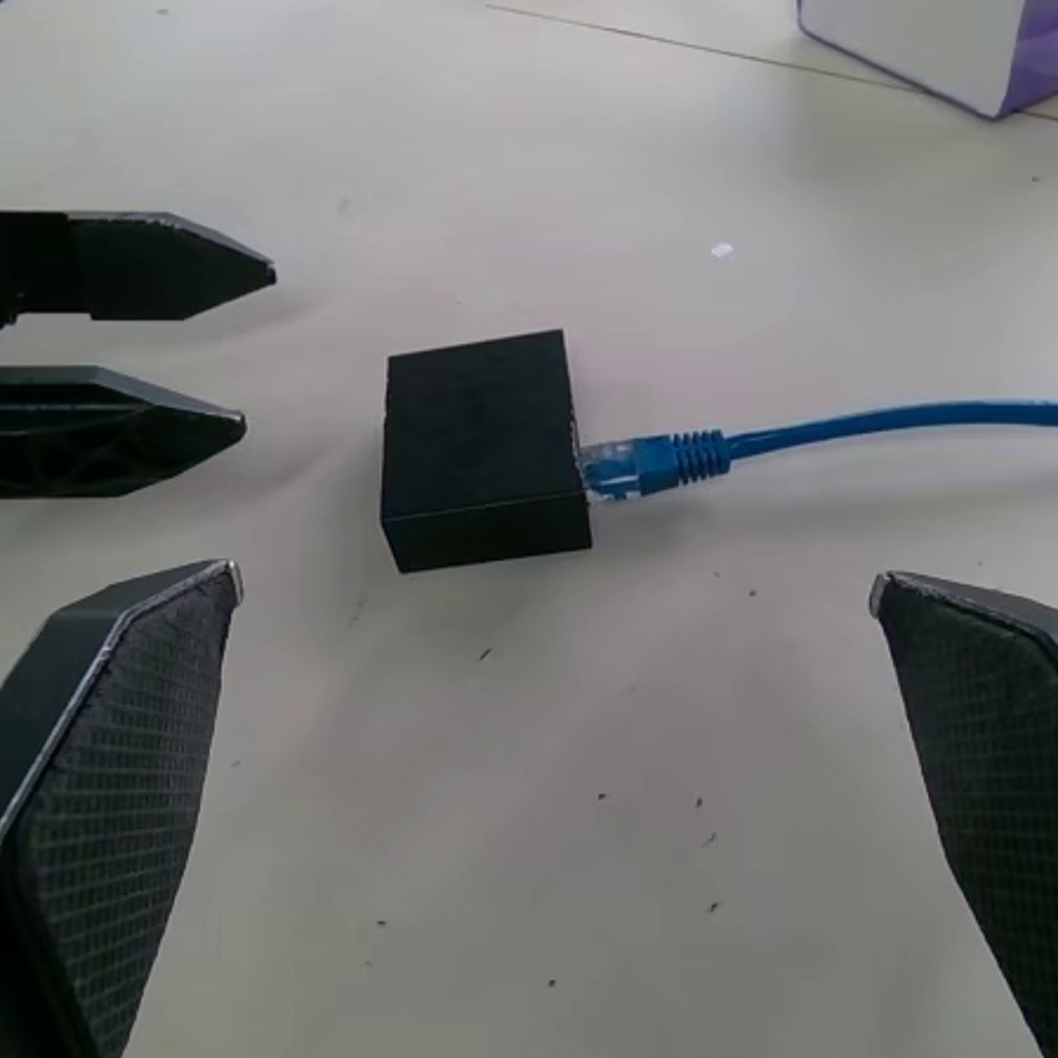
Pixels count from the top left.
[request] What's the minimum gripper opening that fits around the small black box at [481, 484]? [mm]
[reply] 43mm
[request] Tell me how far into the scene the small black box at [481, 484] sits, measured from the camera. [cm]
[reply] 20.3cm
